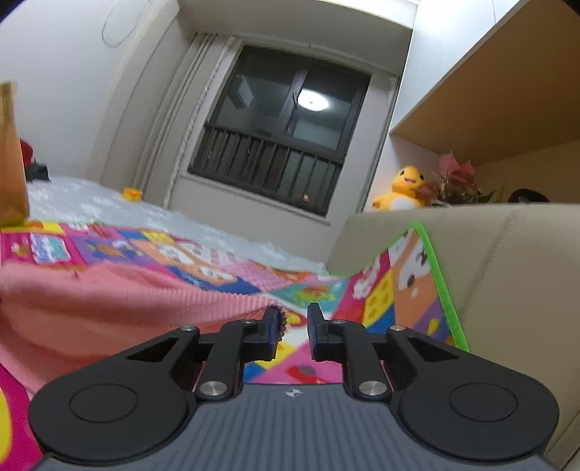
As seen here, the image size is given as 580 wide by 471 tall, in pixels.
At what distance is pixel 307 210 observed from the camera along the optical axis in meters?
2.40

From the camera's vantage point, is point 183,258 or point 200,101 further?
point 200,101

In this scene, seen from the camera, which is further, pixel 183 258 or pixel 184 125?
pixel 184 125

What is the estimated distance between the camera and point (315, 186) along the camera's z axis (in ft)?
7.99

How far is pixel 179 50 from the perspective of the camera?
2048mm

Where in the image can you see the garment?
[127,308]

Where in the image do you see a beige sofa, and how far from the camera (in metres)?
(508, 272), 0.202 metres

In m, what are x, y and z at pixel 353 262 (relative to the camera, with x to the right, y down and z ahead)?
(0.197, 0.054, 0.872)

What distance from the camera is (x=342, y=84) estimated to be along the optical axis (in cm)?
227.1

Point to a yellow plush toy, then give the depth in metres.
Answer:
[402, 188], 1.281 metres

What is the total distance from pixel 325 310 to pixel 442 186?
1.733 ft

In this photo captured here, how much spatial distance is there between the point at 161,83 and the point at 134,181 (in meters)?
1.01

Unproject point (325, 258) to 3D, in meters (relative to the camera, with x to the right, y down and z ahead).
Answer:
(0.278, 0.108, 2.331)

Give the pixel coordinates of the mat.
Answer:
(381, 301)

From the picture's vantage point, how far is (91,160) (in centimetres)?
163.3

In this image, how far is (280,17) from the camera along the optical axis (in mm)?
1762

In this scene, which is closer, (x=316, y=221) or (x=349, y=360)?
(x=349, y=360)

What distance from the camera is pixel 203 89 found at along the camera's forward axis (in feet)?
7.17

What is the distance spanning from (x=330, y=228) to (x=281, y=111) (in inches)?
47.56

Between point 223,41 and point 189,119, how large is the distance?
975 mm

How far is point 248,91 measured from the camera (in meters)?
2.35

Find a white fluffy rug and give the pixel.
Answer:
[109,207]
